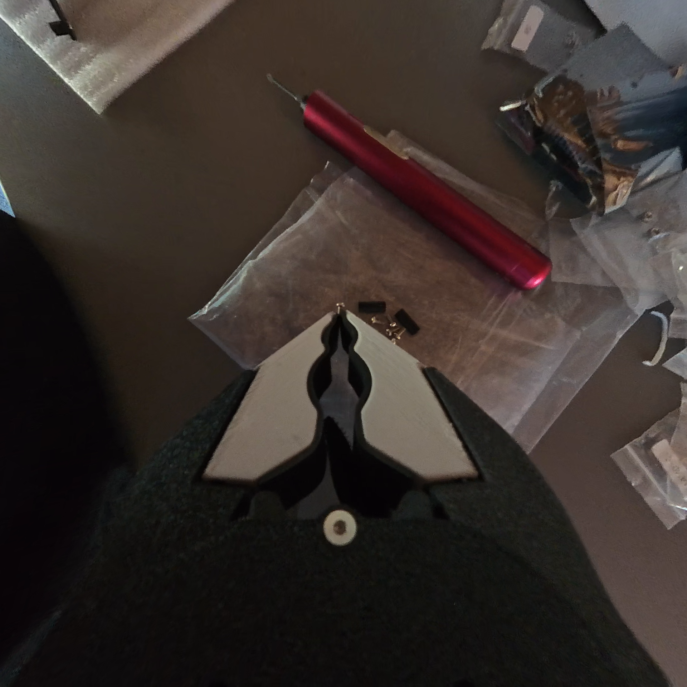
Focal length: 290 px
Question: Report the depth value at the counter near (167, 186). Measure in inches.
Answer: 7.1 inches.

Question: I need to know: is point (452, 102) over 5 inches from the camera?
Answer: Yes.

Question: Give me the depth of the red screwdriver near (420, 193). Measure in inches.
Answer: 6.2 inches.

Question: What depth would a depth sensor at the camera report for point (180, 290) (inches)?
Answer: 6.7 inches.

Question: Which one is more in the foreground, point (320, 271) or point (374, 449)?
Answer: Point (374, 449).

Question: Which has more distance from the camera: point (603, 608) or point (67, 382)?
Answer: Point (67, 382).

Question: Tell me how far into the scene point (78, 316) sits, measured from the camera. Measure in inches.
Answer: 6.7 inches.

